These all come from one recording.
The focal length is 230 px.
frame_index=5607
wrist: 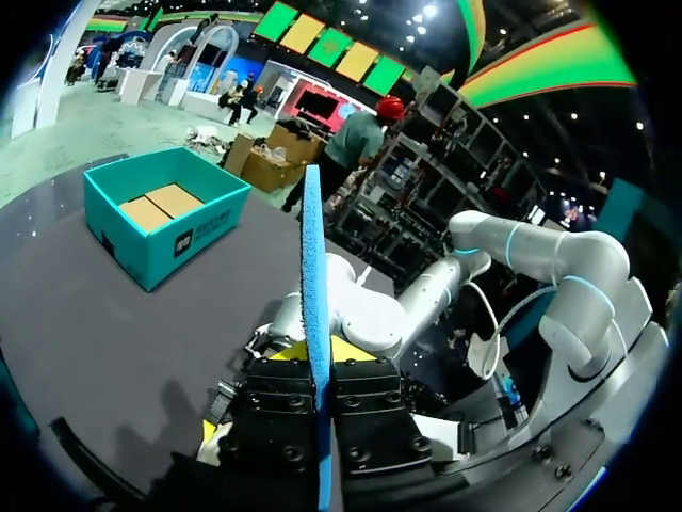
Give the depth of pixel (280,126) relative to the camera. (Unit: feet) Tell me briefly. About 8.3 ft.
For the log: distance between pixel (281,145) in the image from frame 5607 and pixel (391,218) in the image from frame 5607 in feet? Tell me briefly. Around 5.5 ft.
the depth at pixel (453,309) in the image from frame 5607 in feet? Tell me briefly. Somewhere near 9.2 ft.
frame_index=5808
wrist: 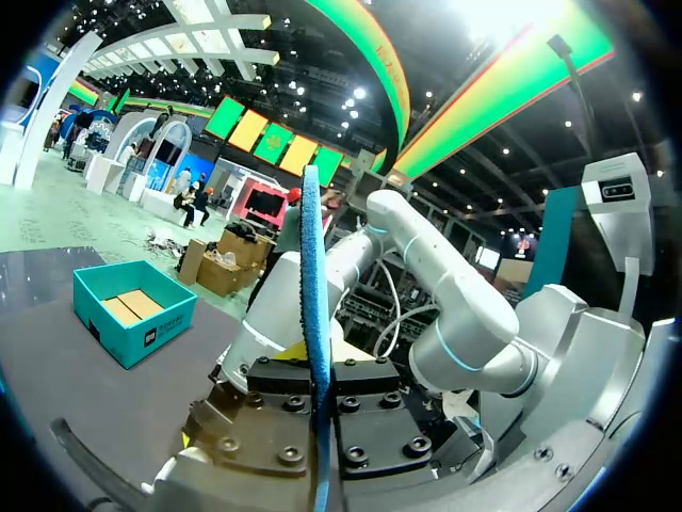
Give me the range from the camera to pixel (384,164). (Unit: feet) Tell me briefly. I'd say 20.0 ft.
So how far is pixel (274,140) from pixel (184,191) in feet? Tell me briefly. Just about 11.5 ft.
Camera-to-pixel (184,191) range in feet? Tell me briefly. Depth: 14.2 ft.
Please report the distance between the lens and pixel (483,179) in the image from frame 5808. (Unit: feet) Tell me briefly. 18.2 ft, roughly.
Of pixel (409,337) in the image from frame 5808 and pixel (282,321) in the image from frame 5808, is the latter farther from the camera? No.
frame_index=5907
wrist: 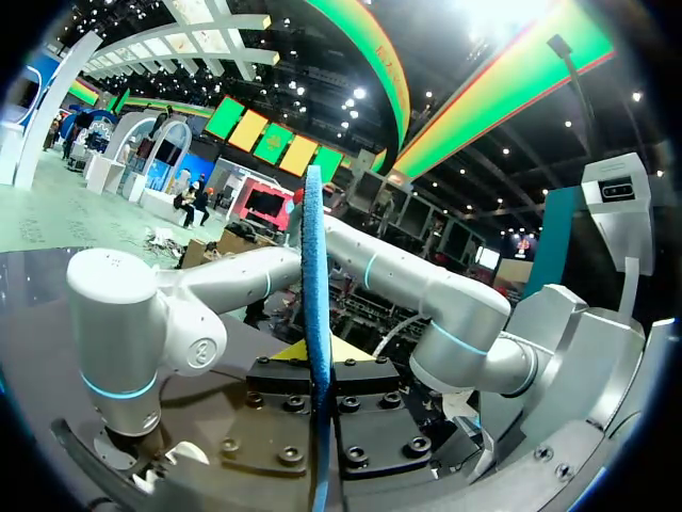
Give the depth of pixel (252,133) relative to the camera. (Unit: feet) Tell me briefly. 20.4 ft.
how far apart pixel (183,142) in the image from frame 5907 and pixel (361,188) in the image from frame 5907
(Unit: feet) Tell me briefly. Approximately 18.1 ft.
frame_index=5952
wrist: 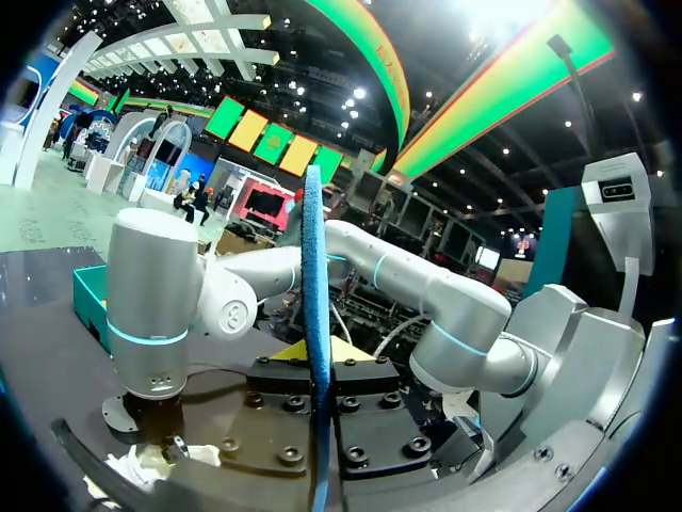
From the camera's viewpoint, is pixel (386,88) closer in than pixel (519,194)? Yes.
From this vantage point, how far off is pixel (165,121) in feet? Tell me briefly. The camera is 13.1 ft from pixel (165,121).
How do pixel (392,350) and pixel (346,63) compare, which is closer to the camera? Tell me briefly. It's pixel (392,350).
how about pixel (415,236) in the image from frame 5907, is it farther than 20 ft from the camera No.
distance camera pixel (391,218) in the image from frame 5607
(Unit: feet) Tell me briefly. It's 7.2 ft away.
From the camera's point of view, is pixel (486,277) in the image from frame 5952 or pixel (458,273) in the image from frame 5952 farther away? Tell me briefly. Pixel (486,277) in the image from frame 5952, it's more distant.
